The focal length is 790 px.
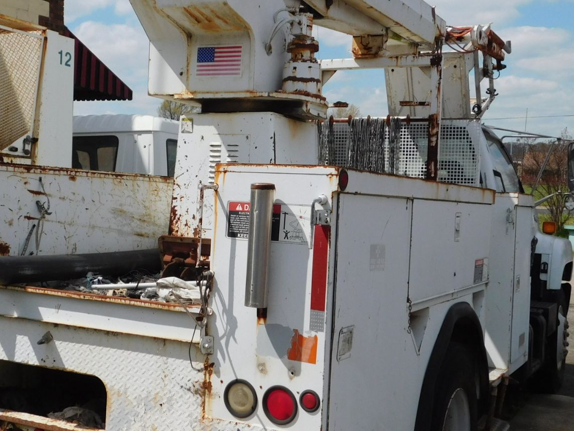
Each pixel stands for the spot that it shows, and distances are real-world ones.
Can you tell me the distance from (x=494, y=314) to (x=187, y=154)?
7.54 feet

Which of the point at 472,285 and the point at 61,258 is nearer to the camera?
the point at 61,258

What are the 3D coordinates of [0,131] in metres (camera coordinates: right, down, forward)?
(-2.34, -0.69, 6.36)

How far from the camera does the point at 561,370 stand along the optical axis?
770 cm

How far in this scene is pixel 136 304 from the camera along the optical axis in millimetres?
3046

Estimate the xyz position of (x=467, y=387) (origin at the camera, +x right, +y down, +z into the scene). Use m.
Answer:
(0.93, 0.89, 4.18)

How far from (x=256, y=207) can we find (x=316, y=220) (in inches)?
8.5

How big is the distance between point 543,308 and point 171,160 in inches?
175

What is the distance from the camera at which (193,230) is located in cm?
469

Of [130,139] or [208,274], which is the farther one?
[130,139]

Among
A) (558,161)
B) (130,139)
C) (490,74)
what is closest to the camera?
(490,74)

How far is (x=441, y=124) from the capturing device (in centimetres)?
612

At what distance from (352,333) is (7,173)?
6.58 ft

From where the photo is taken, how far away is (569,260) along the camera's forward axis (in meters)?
7.65

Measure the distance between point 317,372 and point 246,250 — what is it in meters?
0.50

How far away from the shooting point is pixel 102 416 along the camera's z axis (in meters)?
3.66

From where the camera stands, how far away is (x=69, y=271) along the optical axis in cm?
382

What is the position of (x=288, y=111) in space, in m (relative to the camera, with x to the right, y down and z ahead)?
(0.01, -0.62, 4.73)

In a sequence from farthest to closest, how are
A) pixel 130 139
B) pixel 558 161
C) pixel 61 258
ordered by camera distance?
1. pixel 558 161
2. pixel 130 139
3. pixel 61 258

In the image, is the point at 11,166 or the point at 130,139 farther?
the point at 130,139

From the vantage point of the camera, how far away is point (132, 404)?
10.2 ft

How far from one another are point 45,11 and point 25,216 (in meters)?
8.11

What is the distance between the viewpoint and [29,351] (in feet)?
11.1
